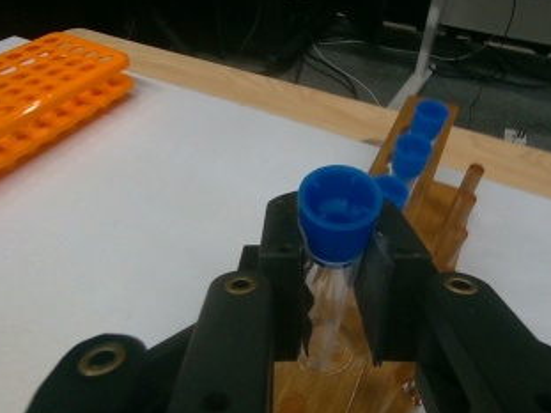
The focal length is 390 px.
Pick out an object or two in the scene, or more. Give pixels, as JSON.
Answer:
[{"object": "clear tube", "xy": [330, 303]}]

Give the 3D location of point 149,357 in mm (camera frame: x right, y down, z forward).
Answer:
(-20, 24, 61)

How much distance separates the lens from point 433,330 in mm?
70

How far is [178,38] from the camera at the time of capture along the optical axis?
152.5 cm

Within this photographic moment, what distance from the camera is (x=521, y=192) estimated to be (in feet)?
1.039

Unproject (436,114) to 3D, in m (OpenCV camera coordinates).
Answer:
(0.081, -0.046, 0.189)

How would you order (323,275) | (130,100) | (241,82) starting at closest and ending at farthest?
(323,275)
(130,100)
(241,82)

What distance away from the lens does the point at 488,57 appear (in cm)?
176.4

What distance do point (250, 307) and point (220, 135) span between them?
338mm

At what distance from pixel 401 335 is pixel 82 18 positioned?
1.635m

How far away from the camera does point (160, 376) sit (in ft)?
0.205

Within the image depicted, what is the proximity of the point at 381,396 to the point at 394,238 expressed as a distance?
155mm

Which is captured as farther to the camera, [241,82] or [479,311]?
[241,82]

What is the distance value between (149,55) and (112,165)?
0.880ft

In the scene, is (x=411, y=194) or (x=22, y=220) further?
(x=22, y=220)

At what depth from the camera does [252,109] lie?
1.369 feet

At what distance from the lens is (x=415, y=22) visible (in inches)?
75.82

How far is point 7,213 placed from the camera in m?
0.325
